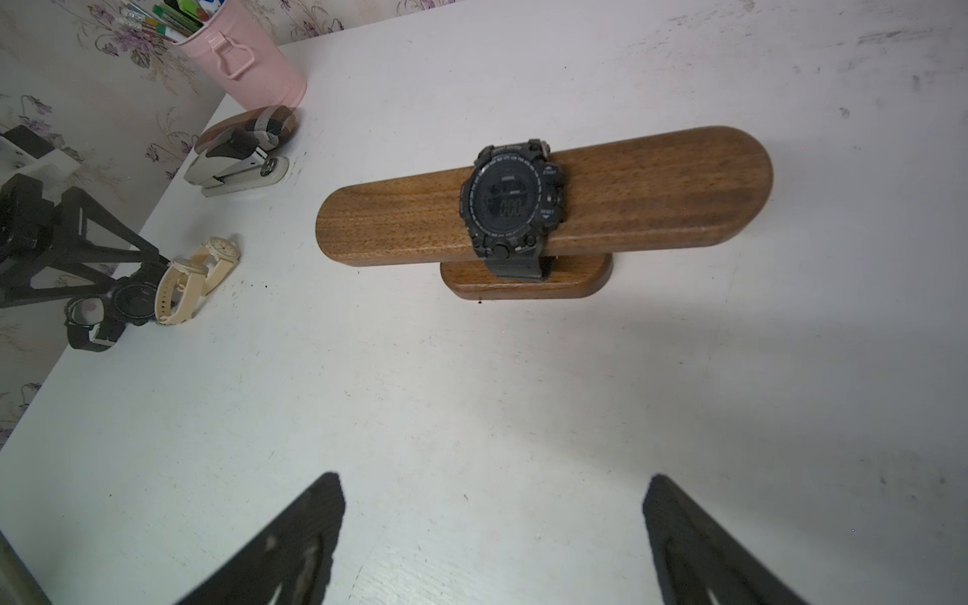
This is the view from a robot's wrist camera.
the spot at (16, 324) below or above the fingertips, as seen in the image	above
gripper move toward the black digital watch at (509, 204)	10 mm to the right, 52 mm up, 109 mm forward
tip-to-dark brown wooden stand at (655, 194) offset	76 mm to the right, 59 mm up, 98 mm forward
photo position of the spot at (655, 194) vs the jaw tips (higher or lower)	higher
